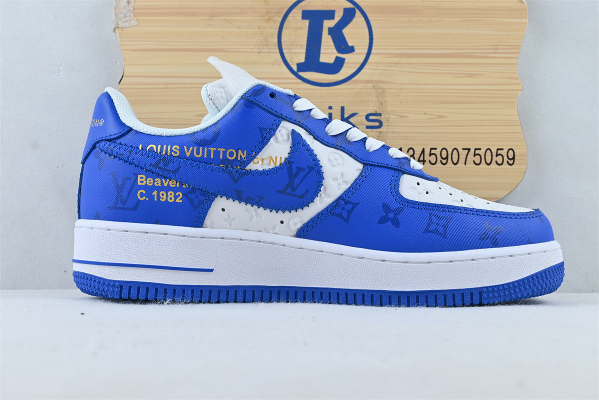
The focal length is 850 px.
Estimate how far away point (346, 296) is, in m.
0.509
